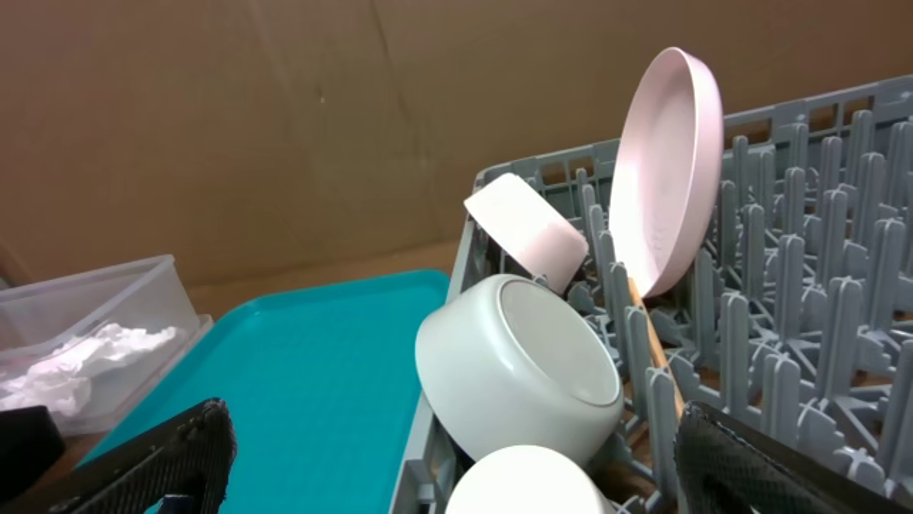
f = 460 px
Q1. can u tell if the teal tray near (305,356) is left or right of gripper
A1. Left

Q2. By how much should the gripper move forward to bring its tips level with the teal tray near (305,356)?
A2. 12.5 in

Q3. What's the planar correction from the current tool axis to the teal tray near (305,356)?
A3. Left: 6.0 in; down: 8.7 in

